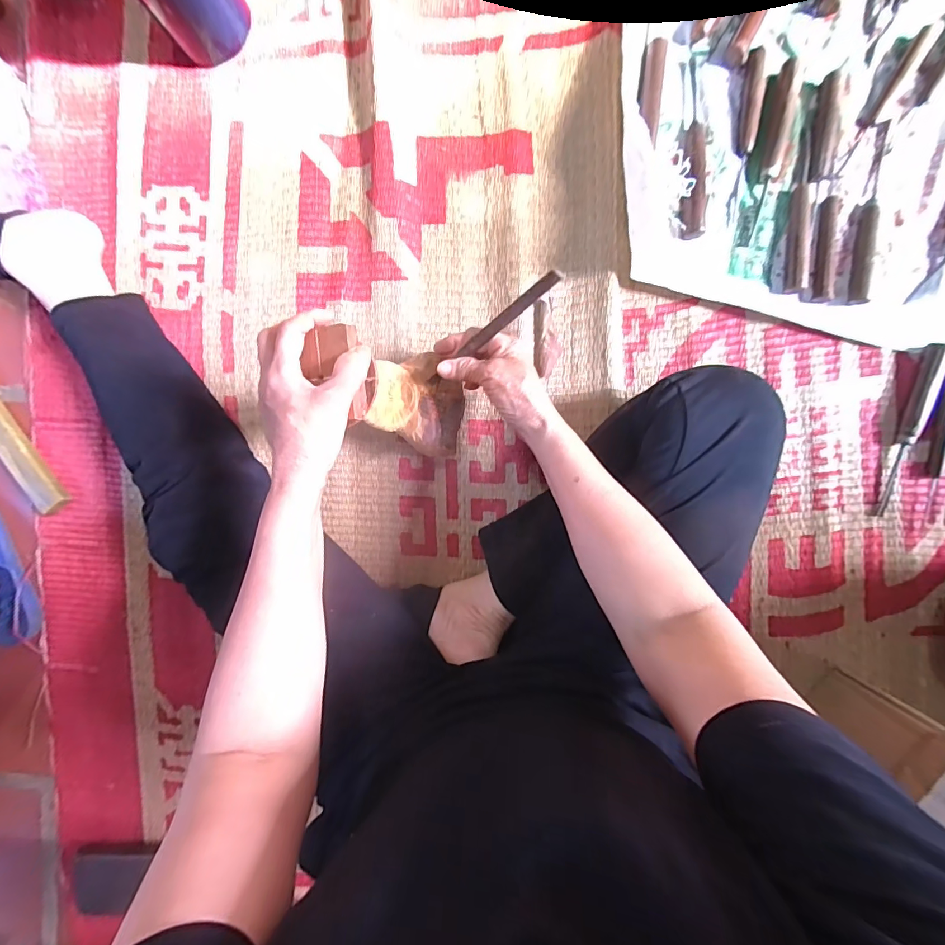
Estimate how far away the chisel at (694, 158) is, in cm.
46.3
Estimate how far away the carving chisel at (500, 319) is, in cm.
41.1
